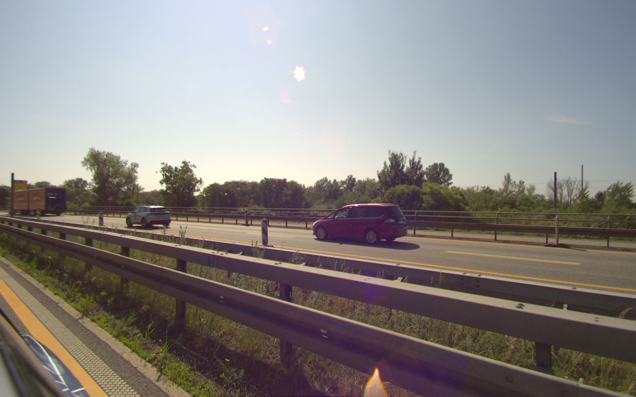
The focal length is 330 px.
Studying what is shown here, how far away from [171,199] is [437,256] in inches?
1700

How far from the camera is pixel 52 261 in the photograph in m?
8.04

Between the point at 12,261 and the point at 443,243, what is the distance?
48.5 feet

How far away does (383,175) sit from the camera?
27.7 m

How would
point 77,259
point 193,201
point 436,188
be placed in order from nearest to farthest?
point 77,259 → point 436,188 → point 193,201

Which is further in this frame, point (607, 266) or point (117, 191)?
point (117, 191)

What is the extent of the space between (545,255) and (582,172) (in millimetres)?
80058

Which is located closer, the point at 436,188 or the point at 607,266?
the point at 607,266

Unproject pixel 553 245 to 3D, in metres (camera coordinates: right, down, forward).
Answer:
(9.65, 1.88, 13.27)

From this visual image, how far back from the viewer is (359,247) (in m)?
13.8

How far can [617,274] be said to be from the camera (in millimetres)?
8352

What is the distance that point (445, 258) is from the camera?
36.1 feet

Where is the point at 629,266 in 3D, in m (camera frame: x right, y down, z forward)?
(8.91, 1.90, 9.30)

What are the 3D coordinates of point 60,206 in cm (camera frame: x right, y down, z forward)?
(-3660, 132, 4791)

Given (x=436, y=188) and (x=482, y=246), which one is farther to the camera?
(x=436, y=188)

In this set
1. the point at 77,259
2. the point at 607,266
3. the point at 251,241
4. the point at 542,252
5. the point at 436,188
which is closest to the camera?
the point at 77,259

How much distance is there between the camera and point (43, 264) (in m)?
7.87

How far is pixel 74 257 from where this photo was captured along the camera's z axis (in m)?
8.58

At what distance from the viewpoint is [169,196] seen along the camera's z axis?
45923 millimetres

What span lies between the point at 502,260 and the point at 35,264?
1264cm

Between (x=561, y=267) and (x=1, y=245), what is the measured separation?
17844mm

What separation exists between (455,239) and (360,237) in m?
5.06

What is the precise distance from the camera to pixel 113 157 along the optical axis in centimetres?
6033
